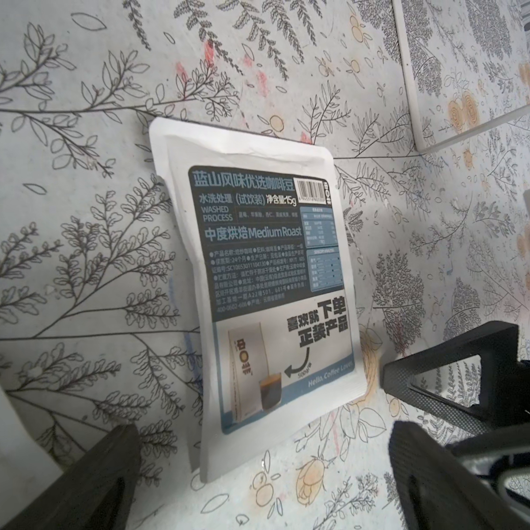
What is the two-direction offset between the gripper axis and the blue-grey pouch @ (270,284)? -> 0.5 cm right, then 2.6 cm up
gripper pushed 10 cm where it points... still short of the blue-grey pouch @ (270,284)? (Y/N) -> N
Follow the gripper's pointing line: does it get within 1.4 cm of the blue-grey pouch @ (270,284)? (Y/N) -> N
